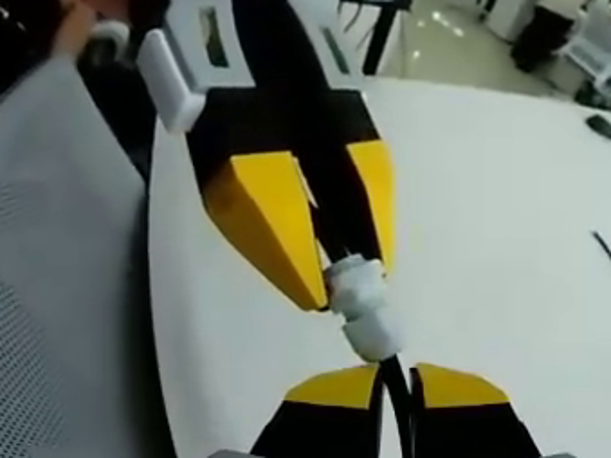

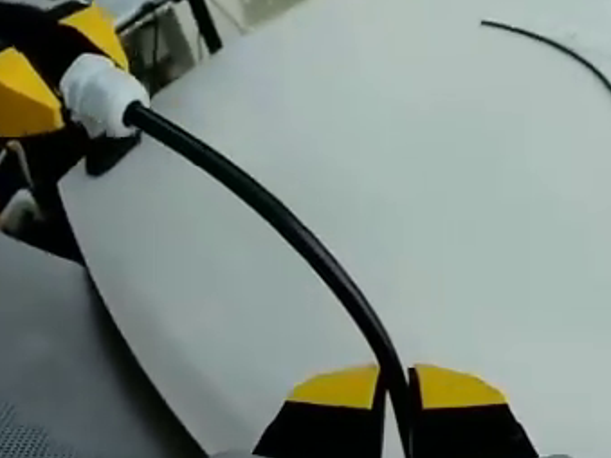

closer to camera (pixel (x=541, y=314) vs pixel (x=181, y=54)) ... pixel (x=541, y=314)
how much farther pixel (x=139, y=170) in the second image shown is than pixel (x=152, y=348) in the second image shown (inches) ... 6
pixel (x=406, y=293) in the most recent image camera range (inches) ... 10
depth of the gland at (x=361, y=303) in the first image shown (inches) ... 4
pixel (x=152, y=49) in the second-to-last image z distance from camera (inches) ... 4
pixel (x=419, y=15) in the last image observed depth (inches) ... 20
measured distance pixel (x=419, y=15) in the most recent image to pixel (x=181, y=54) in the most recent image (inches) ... 77
